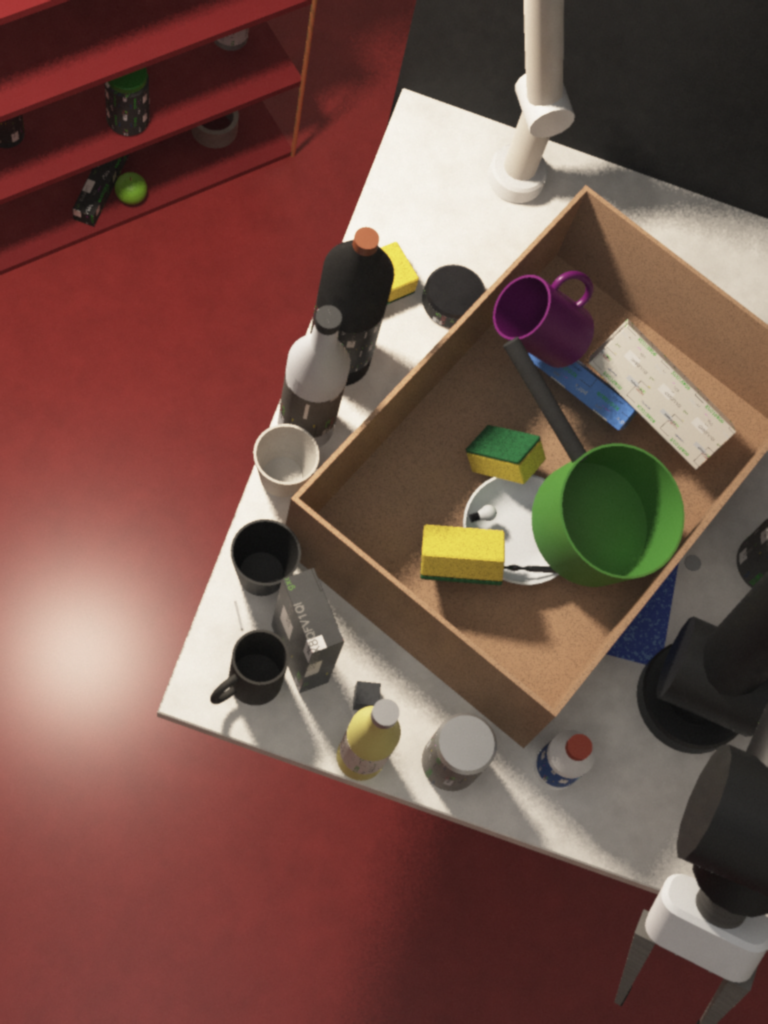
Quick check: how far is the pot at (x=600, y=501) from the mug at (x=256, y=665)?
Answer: 0.49 m
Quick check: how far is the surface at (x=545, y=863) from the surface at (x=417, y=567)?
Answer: 0.96 m
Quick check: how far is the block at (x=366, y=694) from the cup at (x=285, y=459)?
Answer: 0.34 m
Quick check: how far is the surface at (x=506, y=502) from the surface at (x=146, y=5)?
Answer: 1.22 m
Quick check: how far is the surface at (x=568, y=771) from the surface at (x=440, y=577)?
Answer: 0.28 m
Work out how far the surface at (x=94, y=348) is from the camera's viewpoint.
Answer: 2.99 m
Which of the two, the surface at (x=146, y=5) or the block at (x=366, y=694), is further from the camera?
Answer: the surface at (x=146, y=5)
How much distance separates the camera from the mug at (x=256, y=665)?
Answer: 1.93 m
